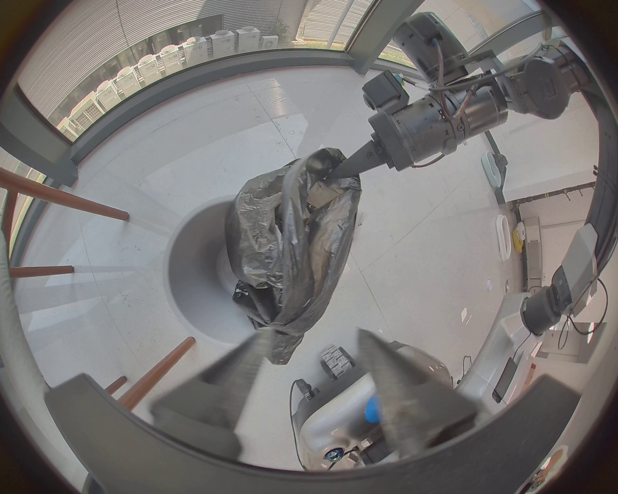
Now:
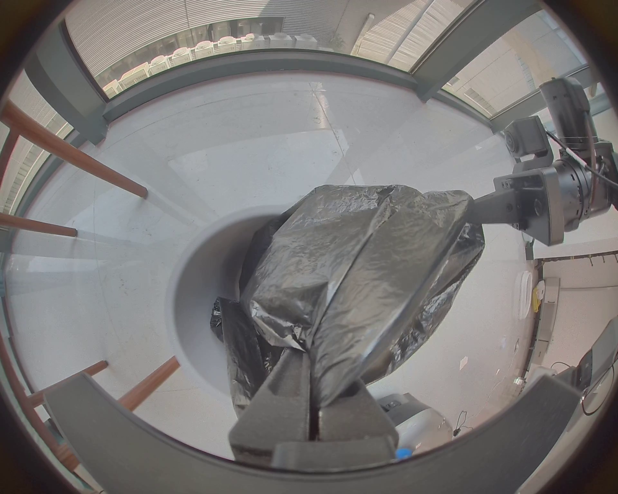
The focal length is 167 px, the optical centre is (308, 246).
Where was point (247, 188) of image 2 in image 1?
[210, 191]
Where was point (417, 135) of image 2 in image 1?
[357, 108]
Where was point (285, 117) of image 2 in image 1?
[231, 122]
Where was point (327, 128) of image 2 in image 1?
[269, 123]
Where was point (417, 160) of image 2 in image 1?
[360, 132]
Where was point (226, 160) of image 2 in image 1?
[188, 172]
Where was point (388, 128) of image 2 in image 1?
[328, 108]
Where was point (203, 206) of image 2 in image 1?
[177, 215]
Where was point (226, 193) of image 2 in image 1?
[194, 200]
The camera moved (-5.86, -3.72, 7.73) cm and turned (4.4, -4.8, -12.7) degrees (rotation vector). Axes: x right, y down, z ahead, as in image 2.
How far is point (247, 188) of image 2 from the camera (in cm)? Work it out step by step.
In image 1: (210, 191)
Lens distortion: too large to triangulate
Depth ≈ 38.6 cm
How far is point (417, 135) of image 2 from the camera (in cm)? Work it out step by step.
In image 1: (357, 108)
Lens distortion: too large to triangulate
Depth ≈ 55.4 cm
